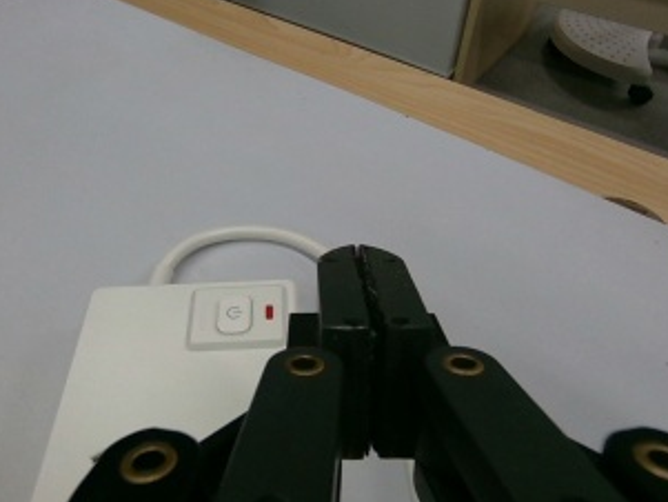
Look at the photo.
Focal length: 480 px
What is the distance between the camera and pixel column 362, row 238? Report lengths in cm. -> approximately 25.3 centimetres
What is the distance between the camera and pixel column 411, row 334? Report lengths in cm. -> approximately 7.6 centimetres
What is the distance between the camera and pixel column 609, row 92? Report lengths in cm. -> approximately 154.4 centimetres
What is the distance between the camera and pixel column 165, row 201? Report lengths in cm. -> approximately 26.7 centimetres
What is the distance between the camera and pixel column 540, row 376? Report lengths in cm. -> approximately 20.4 centimetres
What is the distance between the camera and pixel column 595, row 36? Report lengths in cm. -> approximately 156.0 centimetres
Find the distance between pixel column 615, row 134 and the camera. Report lengths in cm. -> approximately 139.5 centimetres
Measure the straight-line distance from pixel column 540, row 376 to pixel column 609, row 92. Report lengths in cm. -> approximately 164.2 centimetres
